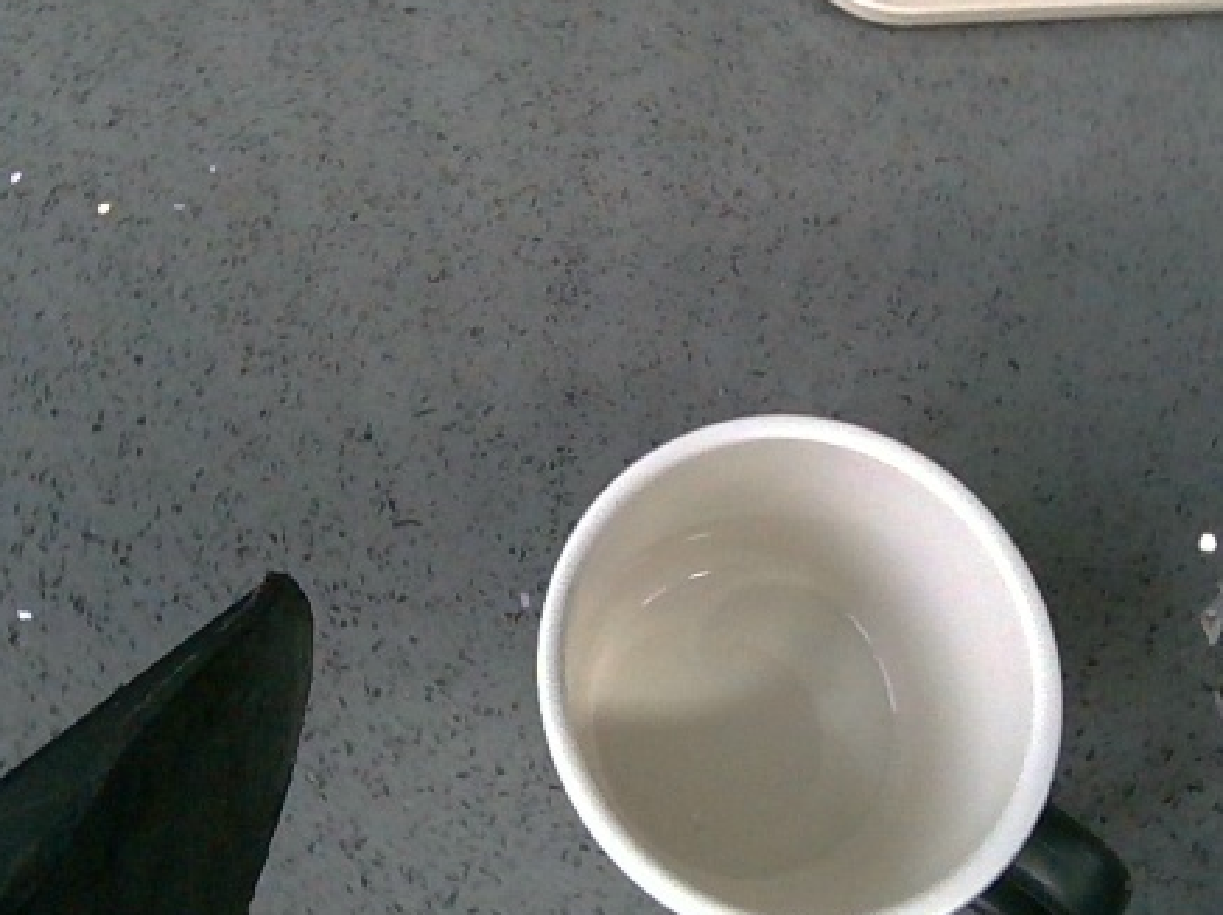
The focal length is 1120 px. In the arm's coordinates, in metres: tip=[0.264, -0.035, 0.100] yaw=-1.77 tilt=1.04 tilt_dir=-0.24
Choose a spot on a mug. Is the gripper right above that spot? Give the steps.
Mug: at (801, 658)
Where the gripper would land: (628, 857)
Offset right in the picture: about 0.042 m
Offset up in the picture: about 0.046 m
Picture right, in the arm's axes = (cos(yaw), sin(yaw)) = (cos(-1.77), sin(-1.77)) = (-0.198, -0.980)
Picture up, in the arm's axes = (-sin(yaw), cos(yaw)) = (0.980, -0.198)
Move = offset right * picture right + offset up * picture up = 0.042 * (-0.198, -0.980) + 0.046 * (0.980, -0.198) = (0.037, -0.050) m
Goal = tip + move = (0.264, -0.035) + (0.037, -0.050) = (0.301, -0.085) m
Distance to move = sqrt(0.037^2 + (-0.050)^2) = 0.062 m
Lined up (within 0.02 m)? 0.062 >= 0.02, so no
